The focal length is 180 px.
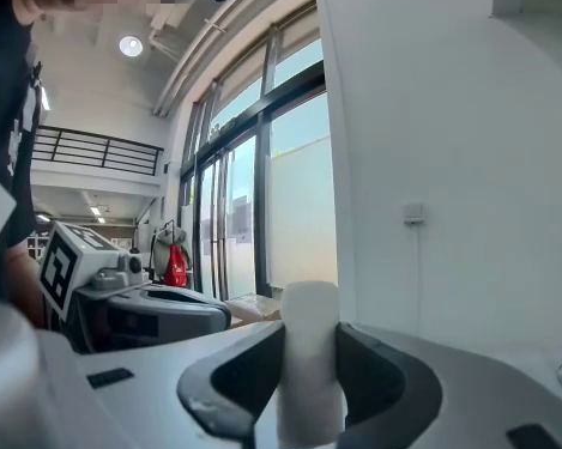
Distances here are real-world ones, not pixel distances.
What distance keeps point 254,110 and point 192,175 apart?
76.27 inches

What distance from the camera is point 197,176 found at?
9.628 ft

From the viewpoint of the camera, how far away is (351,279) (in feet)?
2.54

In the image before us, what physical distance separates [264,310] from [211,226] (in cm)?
160.1

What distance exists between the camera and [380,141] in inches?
29.33

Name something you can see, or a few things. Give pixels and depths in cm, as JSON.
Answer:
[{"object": "white roll", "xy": [310, 364], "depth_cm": 8.6}]

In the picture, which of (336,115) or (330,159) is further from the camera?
(330,159)

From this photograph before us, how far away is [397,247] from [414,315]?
1.015 feet

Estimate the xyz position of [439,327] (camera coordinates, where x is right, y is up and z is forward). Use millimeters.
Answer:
(629, -419, 492)

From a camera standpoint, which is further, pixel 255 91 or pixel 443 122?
pixel 255 91

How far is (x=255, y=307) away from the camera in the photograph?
119.8cm

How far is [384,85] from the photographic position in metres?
0.73

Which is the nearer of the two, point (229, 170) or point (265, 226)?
point (265, 226)

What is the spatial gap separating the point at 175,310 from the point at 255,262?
1.65 metres

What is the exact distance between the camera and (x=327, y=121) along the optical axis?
1356mm

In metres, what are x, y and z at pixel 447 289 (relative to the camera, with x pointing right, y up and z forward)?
(0.644, -0.250, 0.498)

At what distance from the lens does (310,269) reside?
1.38 metres

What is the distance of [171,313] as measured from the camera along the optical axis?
0.408 feet
